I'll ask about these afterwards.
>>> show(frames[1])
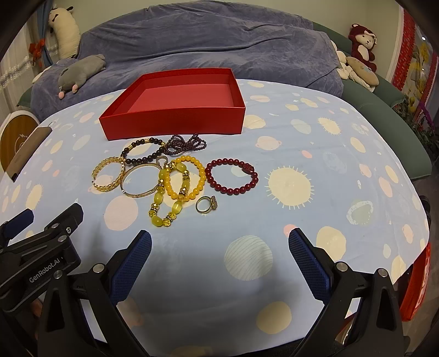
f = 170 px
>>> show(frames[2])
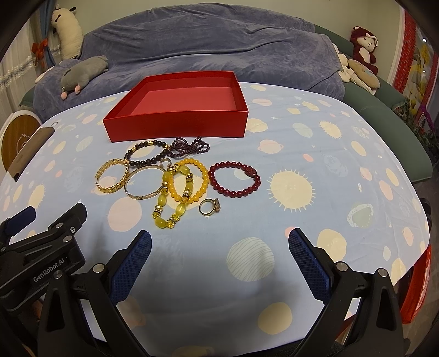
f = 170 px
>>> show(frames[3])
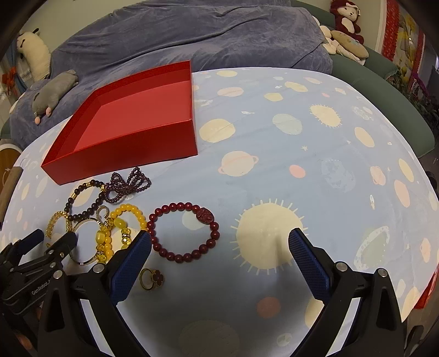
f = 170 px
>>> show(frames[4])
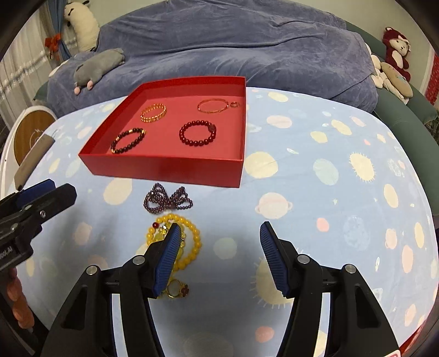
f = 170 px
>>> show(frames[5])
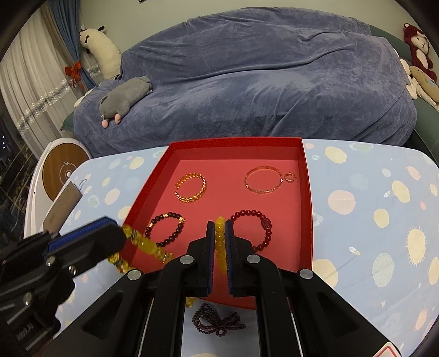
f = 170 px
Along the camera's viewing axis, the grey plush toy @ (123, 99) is 84.1 centimetres out.
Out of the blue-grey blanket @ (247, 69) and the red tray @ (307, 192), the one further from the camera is the blue-grey blanket.
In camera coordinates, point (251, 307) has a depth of 15.2 centimetres.
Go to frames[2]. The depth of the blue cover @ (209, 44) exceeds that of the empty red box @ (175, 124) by 66.4 centimetres.
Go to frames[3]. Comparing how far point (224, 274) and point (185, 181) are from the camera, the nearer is point (224, 274).
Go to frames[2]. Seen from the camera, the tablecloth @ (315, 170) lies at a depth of 23.6 centimetres.
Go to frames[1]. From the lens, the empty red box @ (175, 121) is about 23.9 centimetres away.
